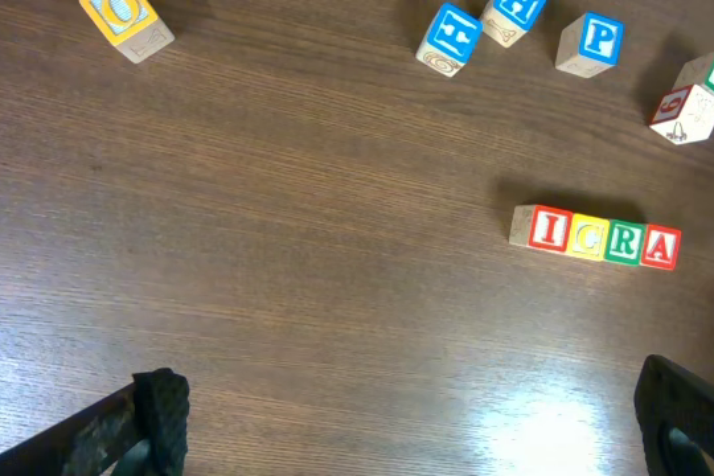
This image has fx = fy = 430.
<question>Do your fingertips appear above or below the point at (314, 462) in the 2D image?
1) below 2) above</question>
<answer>2) above</answer>
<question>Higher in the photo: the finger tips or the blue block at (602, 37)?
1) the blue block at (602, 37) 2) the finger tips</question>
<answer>1) the blue block at (602, 37)</answer>
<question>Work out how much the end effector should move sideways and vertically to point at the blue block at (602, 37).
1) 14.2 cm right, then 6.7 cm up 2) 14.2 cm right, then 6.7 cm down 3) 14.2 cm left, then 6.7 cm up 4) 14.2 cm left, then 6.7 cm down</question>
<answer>1) 14.2 cm right, then 6.7 cm up</answer>
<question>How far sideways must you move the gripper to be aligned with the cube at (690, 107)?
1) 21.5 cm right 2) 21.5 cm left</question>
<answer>1) 21.5 cm right</answer>
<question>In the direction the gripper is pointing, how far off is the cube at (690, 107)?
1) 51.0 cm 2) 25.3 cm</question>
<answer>2) 25.3 cm</answer>
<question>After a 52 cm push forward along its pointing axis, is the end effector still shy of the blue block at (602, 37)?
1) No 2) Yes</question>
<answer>1) No</answer>
